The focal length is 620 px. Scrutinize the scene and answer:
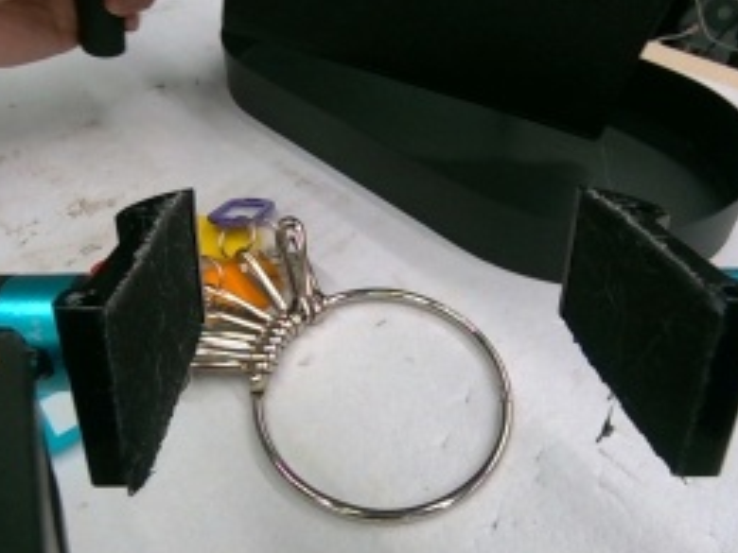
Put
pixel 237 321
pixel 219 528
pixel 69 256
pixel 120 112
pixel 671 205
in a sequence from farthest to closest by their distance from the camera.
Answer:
pixel 120 112 → pixel 671 205 → pixel 69 256 → pixel 237 321 → pixel 219 528

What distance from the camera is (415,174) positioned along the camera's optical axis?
255 mm

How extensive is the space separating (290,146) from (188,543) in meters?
0.20

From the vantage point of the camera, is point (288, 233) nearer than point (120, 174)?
Yes

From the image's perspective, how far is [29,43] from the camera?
297 millimetres

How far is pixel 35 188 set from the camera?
0.926 ft

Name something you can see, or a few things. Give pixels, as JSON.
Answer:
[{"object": "silver metal key ring", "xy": [384, 401]}]

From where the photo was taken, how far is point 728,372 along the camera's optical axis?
0.252 ft

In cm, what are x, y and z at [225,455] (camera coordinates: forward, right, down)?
(18.8, -4.4, 5.5)

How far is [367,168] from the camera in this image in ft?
0.91

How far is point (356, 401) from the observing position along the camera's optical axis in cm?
20.3

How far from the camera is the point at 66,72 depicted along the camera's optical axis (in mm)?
369

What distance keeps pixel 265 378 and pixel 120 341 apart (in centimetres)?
12.9

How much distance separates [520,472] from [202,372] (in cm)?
10.7

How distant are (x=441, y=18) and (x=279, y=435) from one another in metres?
0.19

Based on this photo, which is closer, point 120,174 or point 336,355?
point 336,355

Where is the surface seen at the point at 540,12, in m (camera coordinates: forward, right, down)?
(0.252, 0.069, -0.107)

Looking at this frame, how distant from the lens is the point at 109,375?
0.07 m
